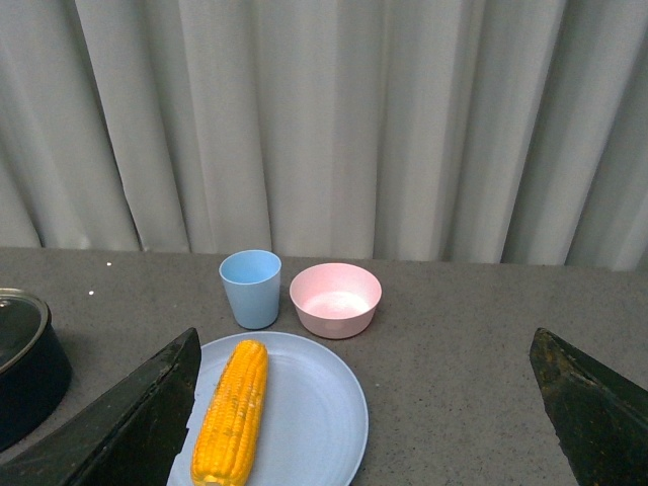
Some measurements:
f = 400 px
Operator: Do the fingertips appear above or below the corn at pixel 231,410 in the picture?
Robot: above
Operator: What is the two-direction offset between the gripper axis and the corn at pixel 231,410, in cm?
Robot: left by 9.2 and down by 23.8
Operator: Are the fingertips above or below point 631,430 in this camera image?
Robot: above
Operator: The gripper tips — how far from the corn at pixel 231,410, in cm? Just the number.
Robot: 30.3
